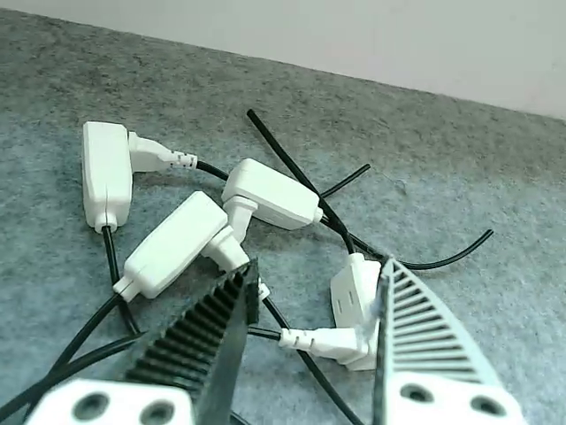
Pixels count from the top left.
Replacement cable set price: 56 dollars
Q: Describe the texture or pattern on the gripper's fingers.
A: The fingers have a row of parallel ridges.
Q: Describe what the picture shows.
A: A gripper with one dark and one pale ribbed finger is over several white connectors with black cables lying on a mottled grey surface.
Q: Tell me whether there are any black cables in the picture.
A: Yes, there are.
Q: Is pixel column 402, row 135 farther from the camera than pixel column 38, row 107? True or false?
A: True
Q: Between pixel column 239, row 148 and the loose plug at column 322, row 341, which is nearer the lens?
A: The loose plug at column 322, row 341
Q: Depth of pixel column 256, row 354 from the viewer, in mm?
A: 206 mm
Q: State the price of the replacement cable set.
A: The replacement cable set costs 56 dollars.
